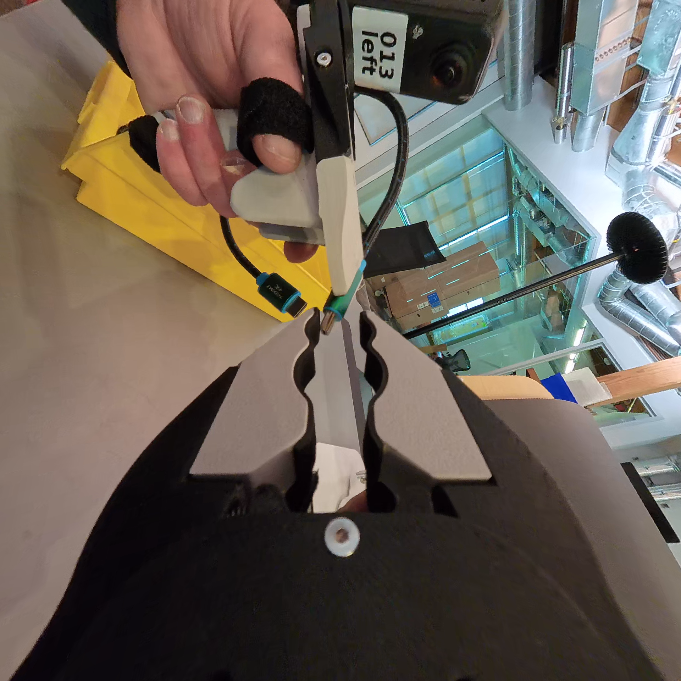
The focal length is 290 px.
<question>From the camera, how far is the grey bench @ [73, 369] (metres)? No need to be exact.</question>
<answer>Roughly 0.19 m</answer>
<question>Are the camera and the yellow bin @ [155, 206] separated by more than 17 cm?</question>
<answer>Yep</answer>
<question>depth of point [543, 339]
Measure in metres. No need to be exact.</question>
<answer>Roughly 4.78 m</answer>
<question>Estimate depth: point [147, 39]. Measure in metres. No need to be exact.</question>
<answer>Roughly 0.14 m</answer>
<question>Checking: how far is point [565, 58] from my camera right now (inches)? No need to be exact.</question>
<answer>Roughly 109 in</answer>
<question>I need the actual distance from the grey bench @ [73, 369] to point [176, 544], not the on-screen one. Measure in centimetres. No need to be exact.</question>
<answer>Roughly 21 cm</answer>
